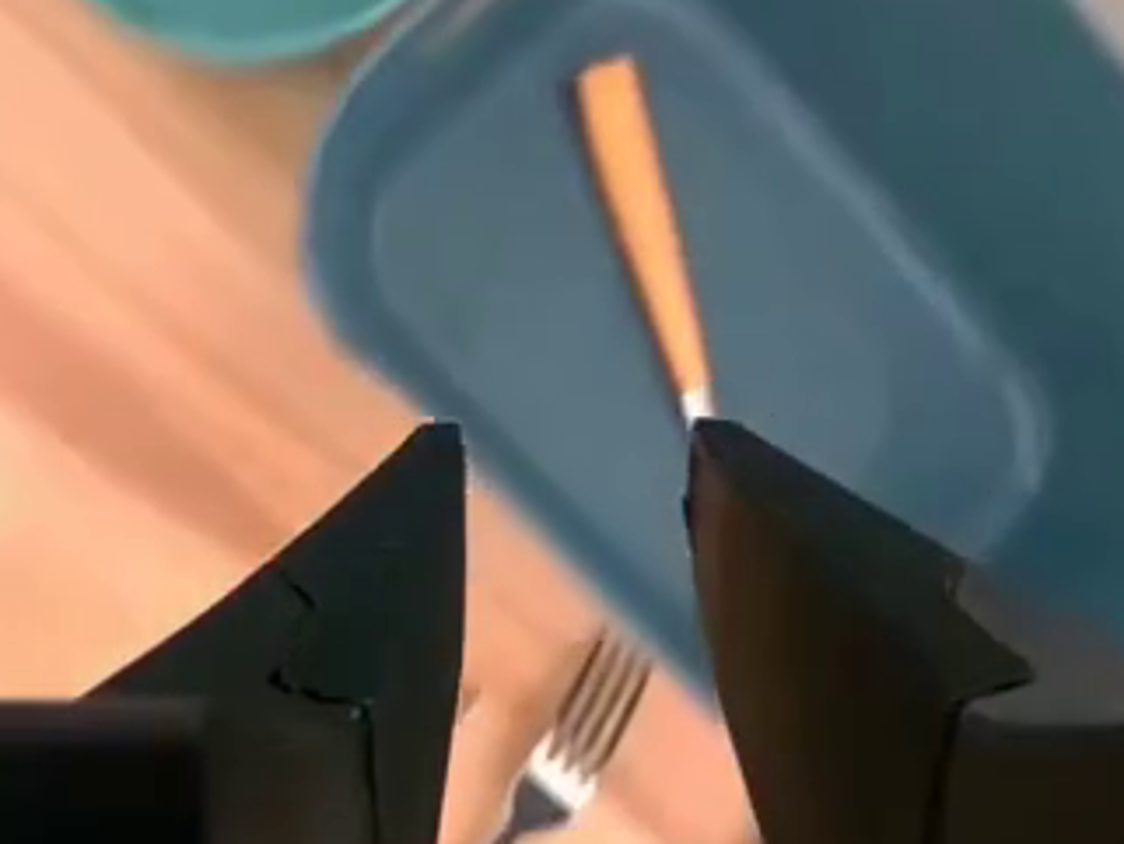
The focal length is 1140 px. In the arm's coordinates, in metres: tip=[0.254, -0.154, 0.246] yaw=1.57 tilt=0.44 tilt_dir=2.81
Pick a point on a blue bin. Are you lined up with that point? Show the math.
Blue bin: at (1052, 334)
Going straight down, the gripper lands at: (396, 376)
Error right in the image: about 0.216 m
Error up in the image: about 0.013 m
Image right, in the arm's axes = (cos(yaw), sin(yaw)) = (cos(1.57), sin(1.57)) = (0.001, 1.000)
Image up, in the arm's axes = (-sin(yaw), cos(yaw)) = (-1.000, 0.001)
Move = error right * image right + error up * image up = 0.216 * (0.001, 1.000) + 0.013 * (-1.000, 0.001) = (-0.013, 0.216) m
New position = tip + move = (0.254, -0.154) + (-0.013, 0.216) = (0.241, 0.062) m
Length of the move = sqrt((-0.013)^2 + 0.216^2) = 0.216 m
Lined up (within 0.02 m)? 0.216 >= 0.02, so no
